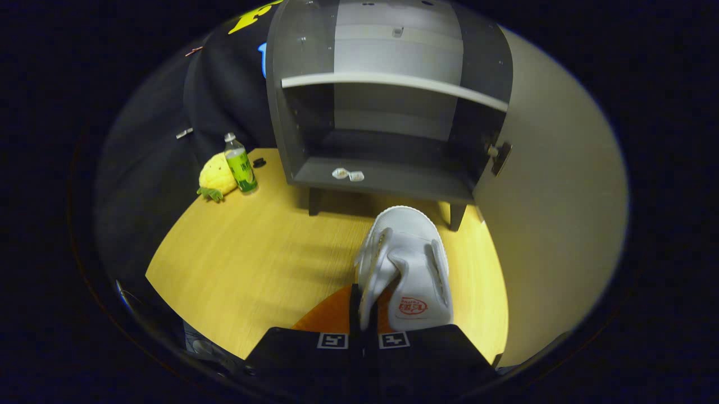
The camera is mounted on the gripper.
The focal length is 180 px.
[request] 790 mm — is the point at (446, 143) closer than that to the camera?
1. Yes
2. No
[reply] 1
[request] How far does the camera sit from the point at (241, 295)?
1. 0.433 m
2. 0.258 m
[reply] 2
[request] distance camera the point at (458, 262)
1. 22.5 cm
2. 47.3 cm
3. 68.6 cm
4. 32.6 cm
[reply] 4
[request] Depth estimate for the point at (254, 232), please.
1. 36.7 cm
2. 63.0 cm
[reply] 1
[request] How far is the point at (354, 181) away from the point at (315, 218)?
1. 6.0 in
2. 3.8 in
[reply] 1
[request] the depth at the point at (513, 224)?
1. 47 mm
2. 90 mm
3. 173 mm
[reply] 3
